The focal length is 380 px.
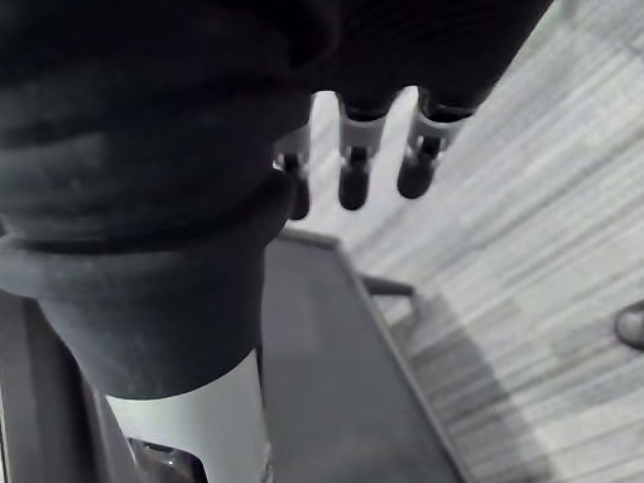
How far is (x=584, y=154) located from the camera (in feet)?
1.836

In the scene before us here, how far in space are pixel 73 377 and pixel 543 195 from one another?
2.061 feet

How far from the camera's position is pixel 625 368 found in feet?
1.666

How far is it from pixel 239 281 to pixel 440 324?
682mm

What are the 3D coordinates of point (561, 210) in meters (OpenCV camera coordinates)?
(0.358, -0.046, 0.573)

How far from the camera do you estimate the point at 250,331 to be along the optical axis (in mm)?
71

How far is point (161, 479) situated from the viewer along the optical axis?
0.269 ft

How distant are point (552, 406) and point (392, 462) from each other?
0.333 m

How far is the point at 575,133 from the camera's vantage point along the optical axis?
0.570 metres

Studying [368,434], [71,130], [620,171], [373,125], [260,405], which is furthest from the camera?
[620,171]

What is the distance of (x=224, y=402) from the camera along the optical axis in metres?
0.073

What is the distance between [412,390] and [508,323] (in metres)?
0.239

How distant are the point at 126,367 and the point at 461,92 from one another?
0.269 feet

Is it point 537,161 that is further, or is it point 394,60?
point 537,161

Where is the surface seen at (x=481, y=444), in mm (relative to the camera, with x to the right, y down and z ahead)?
(263, 333, 625)

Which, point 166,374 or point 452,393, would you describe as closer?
point 166,374

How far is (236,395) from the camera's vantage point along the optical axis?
0.246 ft

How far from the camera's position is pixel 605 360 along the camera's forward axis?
0.523 m

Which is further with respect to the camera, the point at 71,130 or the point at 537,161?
the point at 537,161

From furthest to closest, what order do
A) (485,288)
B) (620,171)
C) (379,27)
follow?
(485,288), (620,171), (379,27)

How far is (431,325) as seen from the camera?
0.701 meters

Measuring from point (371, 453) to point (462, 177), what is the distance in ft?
1.603

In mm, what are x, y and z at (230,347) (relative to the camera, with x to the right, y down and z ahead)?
(-16, 19, 67)
